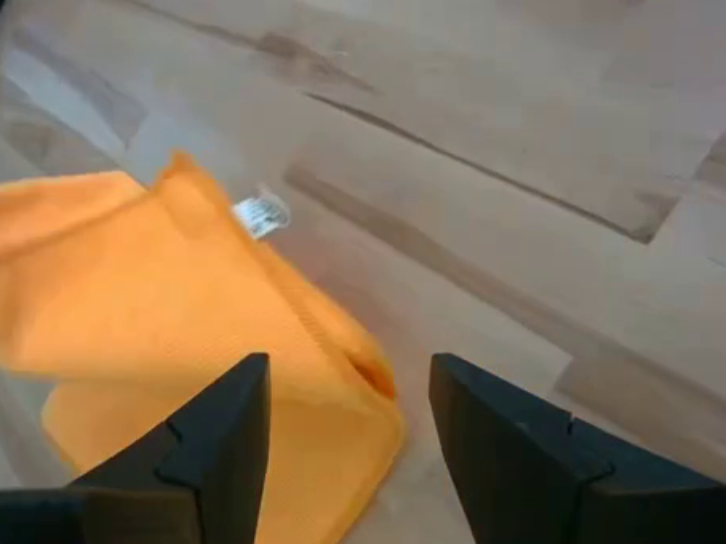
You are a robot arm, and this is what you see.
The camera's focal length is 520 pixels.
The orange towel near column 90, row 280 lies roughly 132 mm from the fingertips.
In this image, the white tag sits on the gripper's left.
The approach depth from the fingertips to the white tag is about 166 mm.
